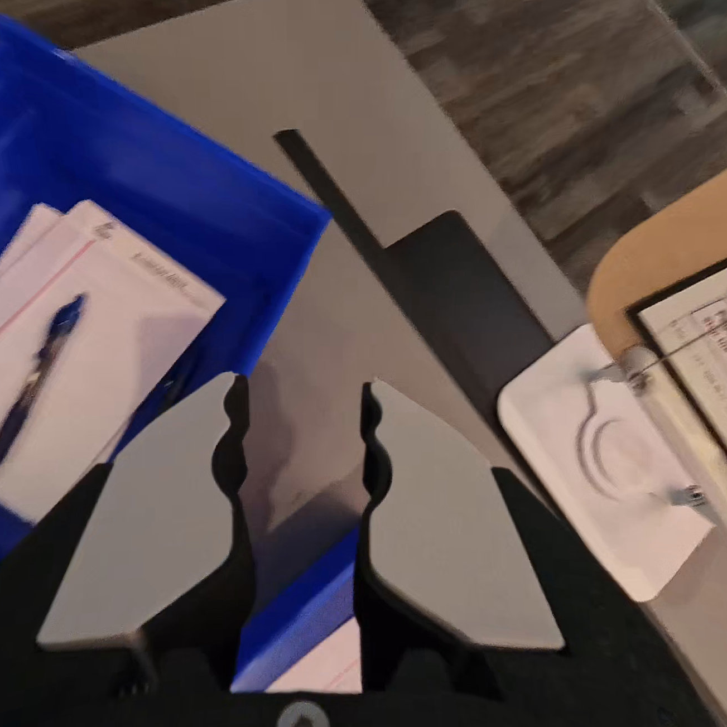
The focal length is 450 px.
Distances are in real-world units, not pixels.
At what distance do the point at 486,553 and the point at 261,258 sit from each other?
29.8 centimetres

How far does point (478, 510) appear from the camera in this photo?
0.273ft

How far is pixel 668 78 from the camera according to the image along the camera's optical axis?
2.134 meters

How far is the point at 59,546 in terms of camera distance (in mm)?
64

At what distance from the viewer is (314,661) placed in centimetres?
29.2

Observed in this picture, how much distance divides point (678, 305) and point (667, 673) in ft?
0.867

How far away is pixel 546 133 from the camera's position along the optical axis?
175.6 cm

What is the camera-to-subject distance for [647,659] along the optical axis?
0.200 feet

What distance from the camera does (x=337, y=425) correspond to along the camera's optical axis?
0.355m

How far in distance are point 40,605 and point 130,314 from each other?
0.295 m

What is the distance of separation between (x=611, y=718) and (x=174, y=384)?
30.5 cm

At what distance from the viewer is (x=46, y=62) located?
0.839 ft

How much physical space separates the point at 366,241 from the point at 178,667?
0.398 m

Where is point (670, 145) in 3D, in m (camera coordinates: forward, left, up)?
(1.994, -1.117, 0.787)

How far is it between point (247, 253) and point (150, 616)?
31.0 centimetres

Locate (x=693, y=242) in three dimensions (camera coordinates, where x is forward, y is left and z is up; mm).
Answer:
(272, -167, 59)

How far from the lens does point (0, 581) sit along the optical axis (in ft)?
0.187

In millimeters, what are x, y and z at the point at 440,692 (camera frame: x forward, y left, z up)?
(51, -9, -40)
